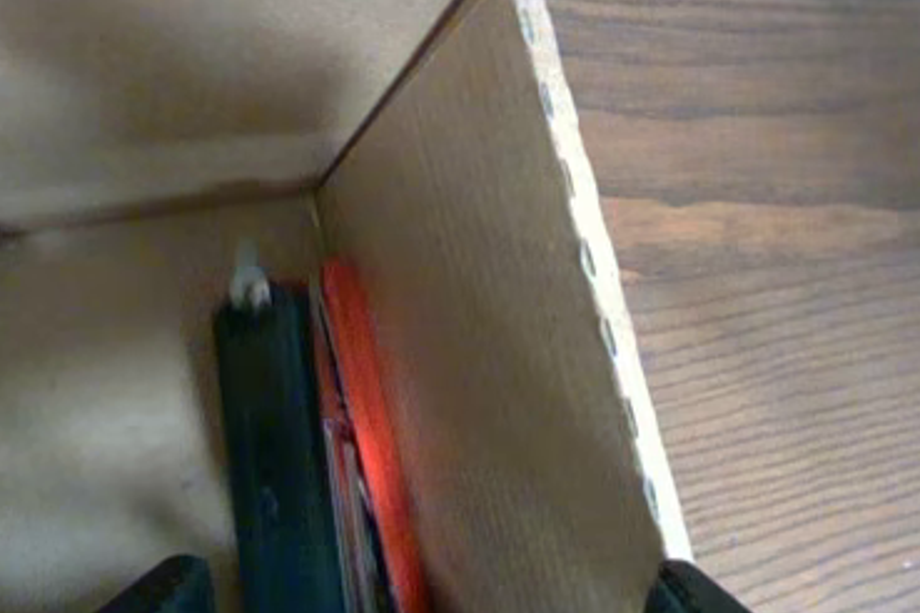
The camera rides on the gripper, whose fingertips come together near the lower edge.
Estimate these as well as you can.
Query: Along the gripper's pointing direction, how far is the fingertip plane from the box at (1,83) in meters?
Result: 0.037
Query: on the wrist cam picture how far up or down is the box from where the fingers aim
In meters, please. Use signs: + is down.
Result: -0.053
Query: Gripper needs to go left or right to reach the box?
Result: left
